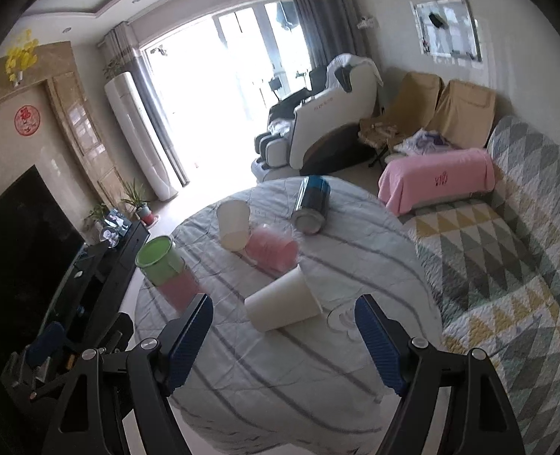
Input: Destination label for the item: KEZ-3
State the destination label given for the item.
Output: The item's destination label is KEZ-3.
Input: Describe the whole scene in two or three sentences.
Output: A round table covered with a patterned cloth stands in a bright room, with several cans and cups on it, some upright and some on their sides. Behind it are a large window with curtains and some seating, and a sofa with a patterned cover runs along the right. Black gripper parts show along the bottom and left of the view.
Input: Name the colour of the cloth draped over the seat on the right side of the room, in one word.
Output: Pink
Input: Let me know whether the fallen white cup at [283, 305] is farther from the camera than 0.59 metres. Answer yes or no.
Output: No
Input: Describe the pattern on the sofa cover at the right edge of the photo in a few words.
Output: Repeating geometric diamond shapes
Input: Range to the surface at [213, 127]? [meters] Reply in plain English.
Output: 2.82 metres.
